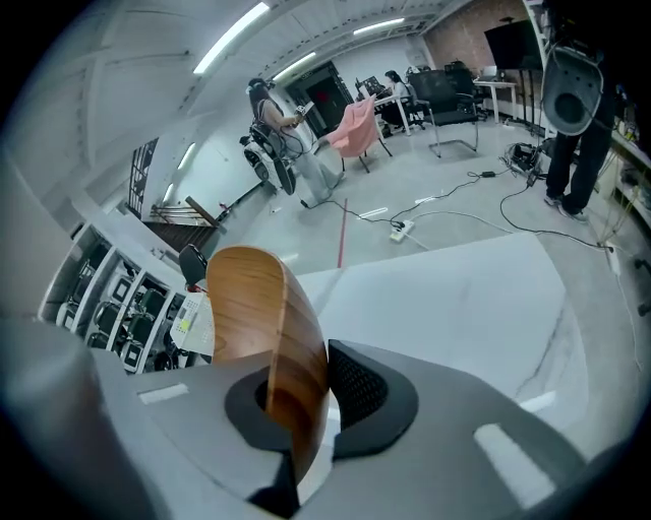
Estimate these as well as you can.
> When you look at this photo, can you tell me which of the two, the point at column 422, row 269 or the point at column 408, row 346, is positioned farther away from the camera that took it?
The point at column 422, row 269
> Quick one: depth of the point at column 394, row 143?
About 2.04 m
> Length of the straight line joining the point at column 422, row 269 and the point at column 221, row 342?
About 0.45 m
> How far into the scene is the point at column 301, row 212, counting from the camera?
About 2.01 m
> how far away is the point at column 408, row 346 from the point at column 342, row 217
About 1.33 m
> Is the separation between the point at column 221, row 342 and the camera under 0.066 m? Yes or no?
No
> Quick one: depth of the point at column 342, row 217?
About 1.46 m
